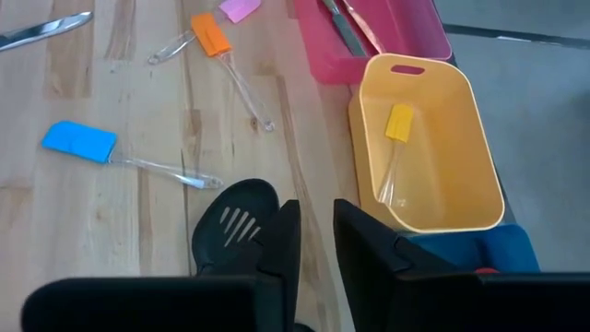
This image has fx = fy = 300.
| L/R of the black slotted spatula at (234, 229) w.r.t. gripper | left |
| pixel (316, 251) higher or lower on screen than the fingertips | lower |
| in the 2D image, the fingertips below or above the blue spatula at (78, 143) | below |
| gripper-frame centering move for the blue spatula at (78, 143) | left by 22.1 cm, then down by 2.8 cm |
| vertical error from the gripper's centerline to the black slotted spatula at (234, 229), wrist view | down by 11.4 cm |
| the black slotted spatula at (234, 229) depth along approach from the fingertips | 16.9 cm |
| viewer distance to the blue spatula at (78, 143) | 29.2 cm |
